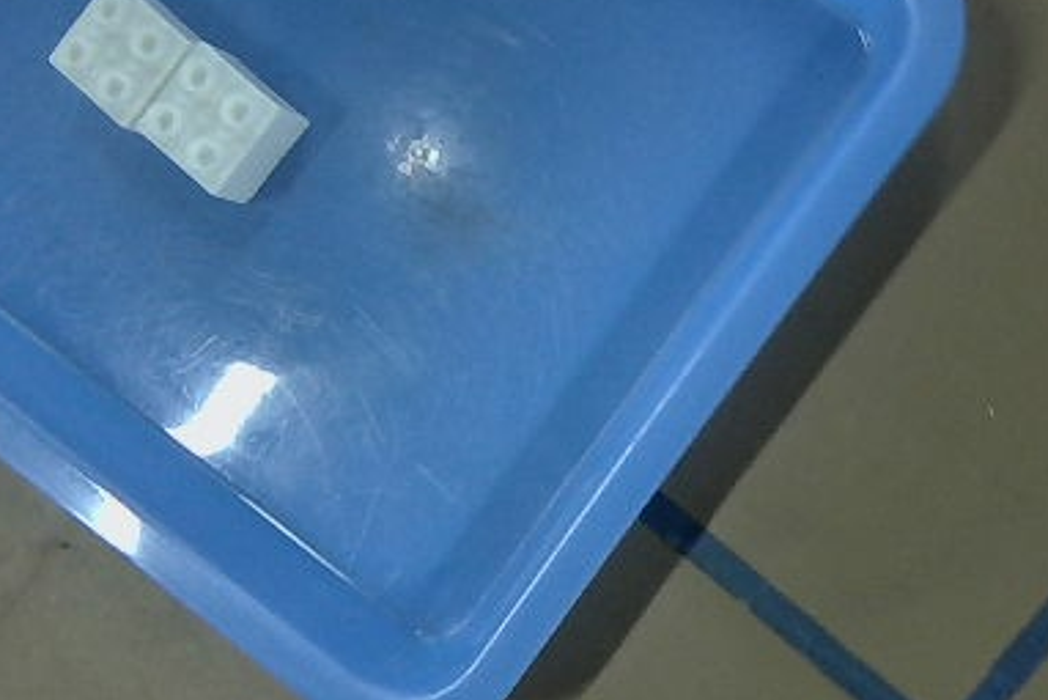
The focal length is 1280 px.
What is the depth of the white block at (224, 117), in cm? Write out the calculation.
True size: about 3.2 cm
Edge pixels: (184, 168), (254, 80)
Apparent size = sqrt((254 - 184)^2 + (168 - 80)^2) = 112 px
Depth = focal length * true size / apparent size = 1280 * 3.2 / 112 = 36.6 cm
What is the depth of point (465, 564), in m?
0.375
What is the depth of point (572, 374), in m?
0.370
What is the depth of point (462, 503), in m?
0.375
